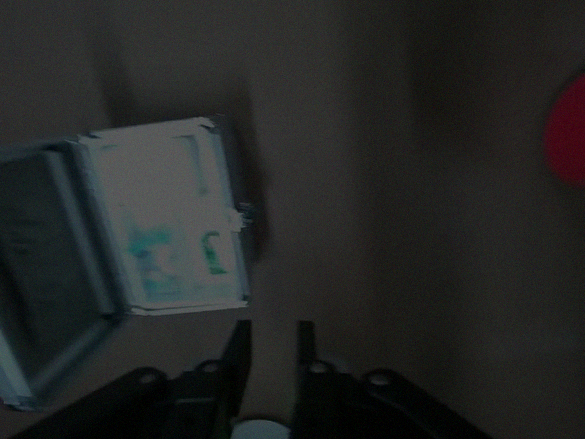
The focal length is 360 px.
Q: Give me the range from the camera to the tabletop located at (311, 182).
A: Depth: 55.9 cm.
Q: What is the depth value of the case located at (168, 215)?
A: Looks like 47.7 cm.
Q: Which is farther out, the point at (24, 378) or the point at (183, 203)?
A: The point at (183, 203), I'd say.
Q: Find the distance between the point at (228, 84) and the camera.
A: The point at (228, 84) sits about 51.2 cm away.
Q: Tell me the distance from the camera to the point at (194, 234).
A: 48.7 cm or so.
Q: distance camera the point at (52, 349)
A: I'd say 39.3 cm.
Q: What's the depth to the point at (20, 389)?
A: Approximately 34.6 cm.
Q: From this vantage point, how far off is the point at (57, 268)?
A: Maybe 41.1 cm.
